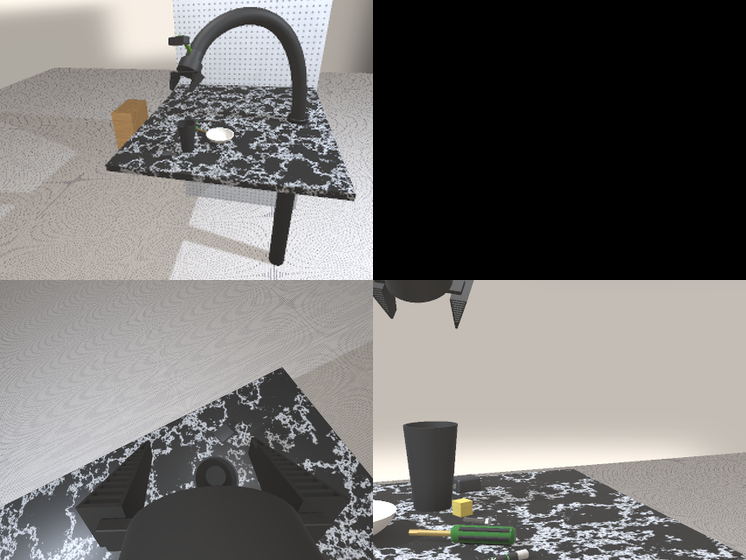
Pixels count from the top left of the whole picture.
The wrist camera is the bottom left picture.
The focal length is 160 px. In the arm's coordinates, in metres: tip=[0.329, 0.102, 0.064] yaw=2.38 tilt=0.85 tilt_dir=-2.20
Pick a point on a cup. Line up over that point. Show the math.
Cup: pixel (215, 472)
Spot straight below the gripper: (207, 458)
Gap right in the image ≈ 0.011 m
Gap up in the image ≈ -0.025 m
Image right, in the arm's axes = (cos(yaw), sin(yaw)) = (cos(2.38), sin(2.38)) = (-0.724, 0.690)
Image up, in the arm's axes = (-sin(yaw), cos(yaw)) = (-0.690, -0.724)
Move = gap right × image right + gap up × image up = 0.011 × (-0.724, 0.690) + (-0.025) × (-0.690, -0.724) = (0.009, 0.026) m
New position = tip + move = (0.329, 0.102) + (0.009, 0.026) = (0.338, 0.128) m
Length of the move = √(0.009² + 0.026²) = 0.028 m
Lined up to begin with (within 0.02 m)? 0.028 ≥ 0.02, so no
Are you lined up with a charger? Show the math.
Charger: pixel (223, 433)
Spot straight below the gripper: (207, 458)
Gap right in the image ≈ 0.035 m
Gap up in the image ≈ 0.058 m
Image right, in the arm's axes = (cos(yaw), sin(yaw)) = (cos(2.38), sin(2.38)) = (-0.724, 0.690)
Image up, in the arm's axes = (-sin(yaw), cos(yaw)) = (-0.690, -0.724)
Move = gap right × image right + gap up × image up = 0.035 × (-0.724, 0.690) + 0.058 × (-0.690, -0.724) = (-0.065, -0.018) m
New position = tip + move = (0.329, 0.102) + (-0.065, -0.018) = (0.264, 0.084) m
Length of the move = √((-0.065)² + (-0.018)²) = 0.067 m
Lined up (within 0.02 m)? 0.067 ≥ 0.02, so no
